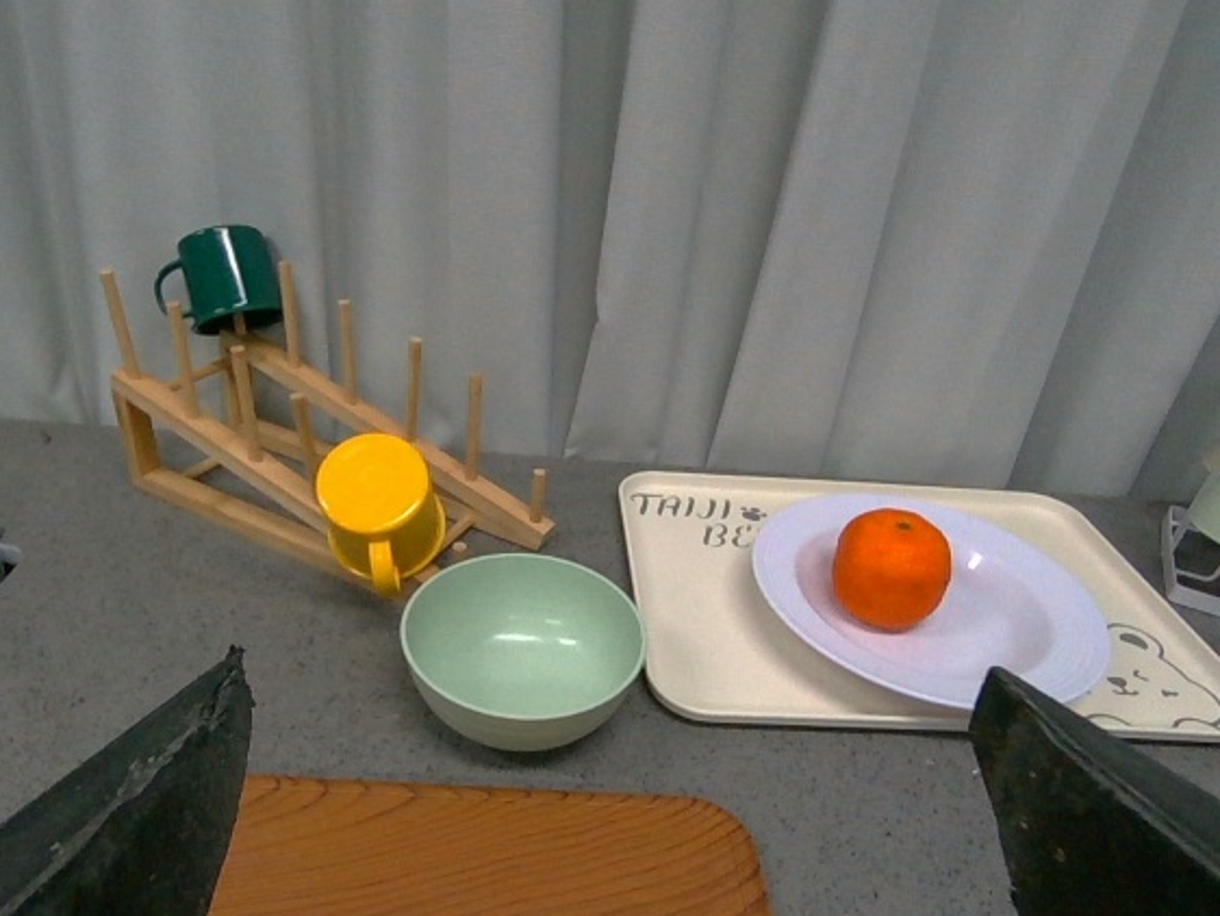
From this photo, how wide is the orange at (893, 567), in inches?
2.7 in
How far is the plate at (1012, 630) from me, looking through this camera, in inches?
23.3 in
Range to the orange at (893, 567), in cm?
53.8 cm
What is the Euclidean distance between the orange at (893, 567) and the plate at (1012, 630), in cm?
12.8 cm
